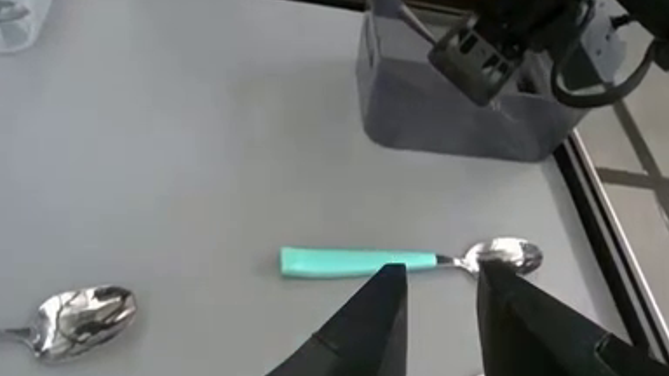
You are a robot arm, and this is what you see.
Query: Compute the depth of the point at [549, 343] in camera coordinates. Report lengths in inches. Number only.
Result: 2.8
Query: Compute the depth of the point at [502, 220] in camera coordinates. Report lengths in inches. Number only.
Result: 17.6
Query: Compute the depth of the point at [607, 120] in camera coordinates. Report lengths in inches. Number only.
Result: 77.4
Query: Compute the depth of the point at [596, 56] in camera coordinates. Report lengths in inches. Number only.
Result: 15.7
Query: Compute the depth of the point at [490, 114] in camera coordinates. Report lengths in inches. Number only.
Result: 17.5
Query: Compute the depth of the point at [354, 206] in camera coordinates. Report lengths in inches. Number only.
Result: 16.8
